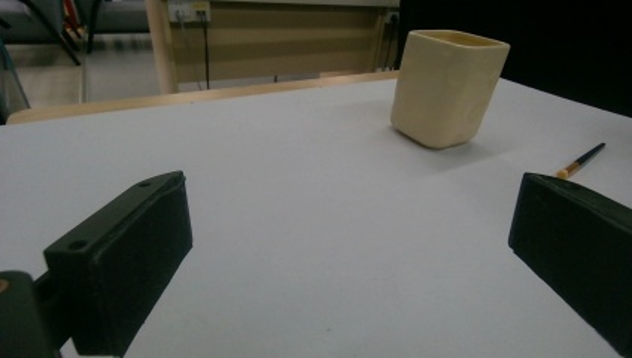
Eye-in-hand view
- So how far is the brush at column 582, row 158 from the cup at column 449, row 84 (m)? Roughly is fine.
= 0.19
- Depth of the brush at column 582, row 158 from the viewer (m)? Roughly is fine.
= 0.36
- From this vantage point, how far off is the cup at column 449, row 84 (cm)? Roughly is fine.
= 31
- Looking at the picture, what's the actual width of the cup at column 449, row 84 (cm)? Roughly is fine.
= 10
